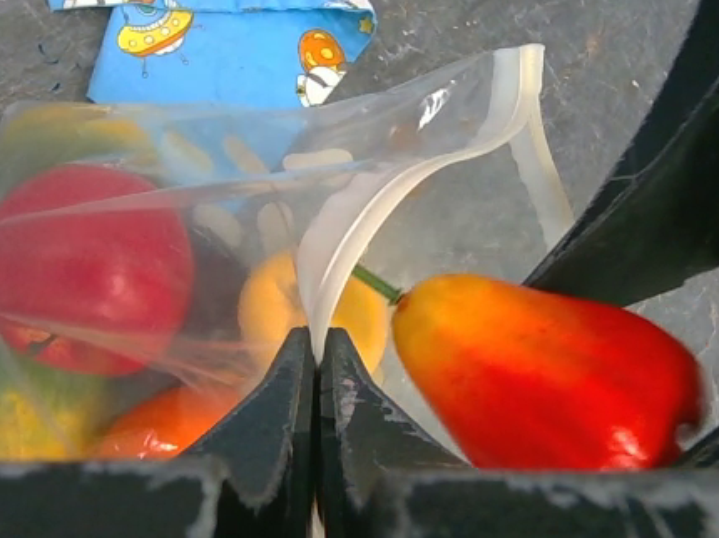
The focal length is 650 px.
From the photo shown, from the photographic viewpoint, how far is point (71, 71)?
1.118 feet

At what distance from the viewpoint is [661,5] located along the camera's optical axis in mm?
615

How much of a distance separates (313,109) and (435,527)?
378 millimetres

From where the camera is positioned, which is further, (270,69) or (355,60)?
(355,60)

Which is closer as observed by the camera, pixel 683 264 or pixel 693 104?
pixel 693 104

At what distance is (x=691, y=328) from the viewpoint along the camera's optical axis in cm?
57.0

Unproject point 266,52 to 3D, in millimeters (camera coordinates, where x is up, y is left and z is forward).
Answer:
(134, 57, 397)

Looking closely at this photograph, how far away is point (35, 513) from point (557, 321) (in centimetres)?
14.9

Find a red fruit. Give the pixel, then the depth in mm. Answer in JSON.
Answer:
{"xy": [86, 263], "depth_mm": 218}

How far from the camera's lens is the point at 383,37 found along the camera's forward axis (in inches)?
17.68

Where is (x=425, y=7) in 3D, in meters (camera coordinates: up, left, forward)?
(0.190, -0.048, 0.471)

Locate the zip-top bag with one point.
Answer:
[452,129]

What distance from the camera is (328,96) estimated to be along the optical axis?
42.0cm

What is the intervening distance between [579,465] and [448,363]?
0.038 m

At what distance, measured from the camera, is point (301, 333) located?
0.137 meters

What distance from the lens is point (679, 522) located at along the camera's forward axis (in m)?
0.033

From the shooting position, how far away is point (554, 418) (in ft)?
0.503

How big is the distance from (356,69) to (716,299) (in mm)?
391

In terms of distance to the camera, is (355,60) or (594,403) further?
(355,60)
